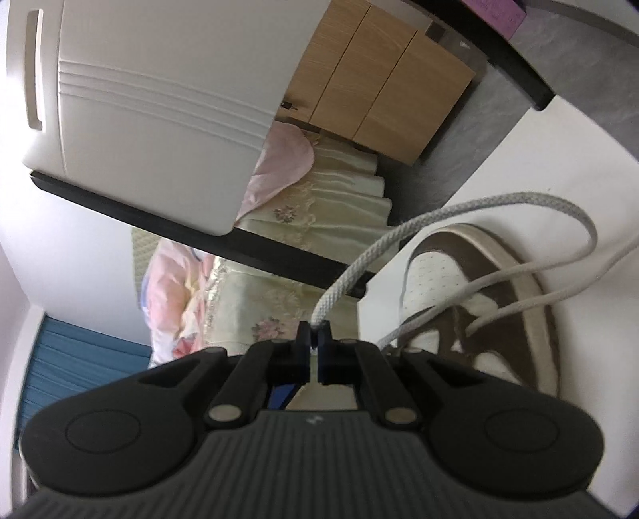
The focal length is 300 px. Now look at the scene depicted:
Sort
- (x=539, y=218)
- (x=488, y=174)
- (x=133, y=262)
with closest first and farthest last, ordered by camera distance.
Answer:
(x=539, y=218), (x=488, y=174), (x=133, y=262)

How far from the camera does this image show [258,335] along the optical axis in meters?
0.486

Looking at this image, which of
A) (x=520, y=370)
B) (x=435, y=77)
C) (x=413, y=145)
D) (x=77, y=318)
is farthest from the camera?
(x=77, y=318)

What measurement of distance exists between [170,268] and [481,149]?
3.645 feet

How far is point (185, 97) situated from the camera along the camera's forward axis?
0.682 ft

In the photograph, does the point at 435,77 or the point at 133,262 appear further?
the point at 133,262

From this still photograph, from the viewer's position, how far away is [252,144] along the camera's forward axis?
9.63 inches

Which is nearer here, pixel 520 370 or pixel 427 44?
pixel 520 370

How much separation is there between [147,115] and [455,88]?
877 mm

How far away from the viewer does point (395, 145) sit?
0.889 m

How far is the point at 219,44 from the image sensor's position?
6.84 inches

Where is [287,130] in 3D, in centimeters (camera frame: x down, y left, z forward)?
(-44.9, 8.9, 98.8)

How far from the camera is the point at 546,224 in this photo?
166 mm

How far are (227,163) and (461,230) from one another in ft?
0.689

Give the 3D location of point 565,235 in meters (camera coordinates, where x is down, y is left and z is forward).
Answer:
(-0.015, -0.173, 0.148)

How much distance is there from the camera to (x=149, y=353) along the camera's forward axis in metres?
2.832

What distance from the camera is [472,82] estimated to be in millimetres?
756

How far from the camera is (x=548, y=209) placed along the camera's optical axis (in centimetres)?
16.5

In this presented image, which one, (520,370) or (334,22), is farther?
(334,22)

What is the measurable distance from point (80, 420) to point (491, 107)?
99.5cm

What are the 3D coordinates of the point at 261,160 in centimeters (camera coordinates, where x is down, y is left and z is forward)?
(-27.4, 14.3, 80.7)

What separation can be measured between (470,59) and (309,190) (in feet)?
2.328

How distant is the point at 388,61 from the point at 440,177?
15.60 inches
